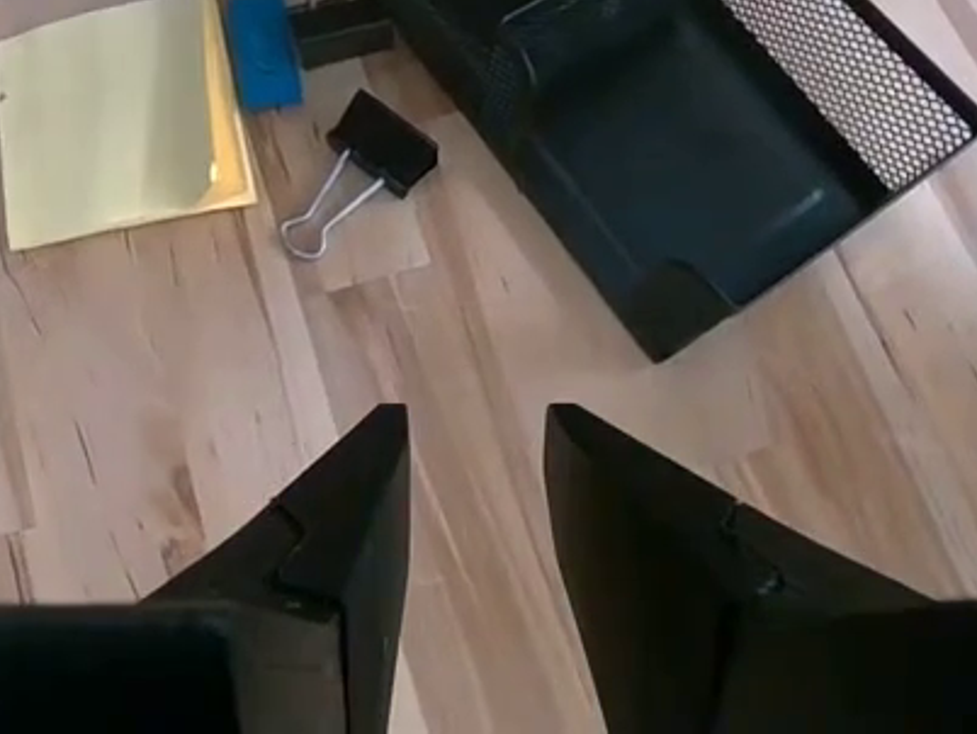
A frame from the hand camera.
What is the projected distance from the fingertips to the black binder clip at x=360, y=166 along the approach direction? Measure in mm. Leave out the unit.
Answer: 159
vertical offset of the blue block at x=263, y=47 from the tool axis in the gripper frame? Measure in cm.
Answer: 4 up
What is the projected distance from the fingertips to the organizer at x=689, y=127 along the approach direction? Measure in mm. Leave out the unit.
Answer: 178
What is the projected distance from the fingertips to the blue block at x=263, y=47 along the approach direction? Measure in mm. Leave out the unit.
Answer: 182
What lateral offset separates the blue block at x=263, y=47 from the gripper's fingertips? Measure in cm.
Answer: 6 left
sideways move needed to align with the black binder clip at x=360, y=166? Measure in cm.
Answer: 3 left
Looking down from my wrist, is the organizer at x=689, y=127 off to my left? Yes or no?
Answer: no
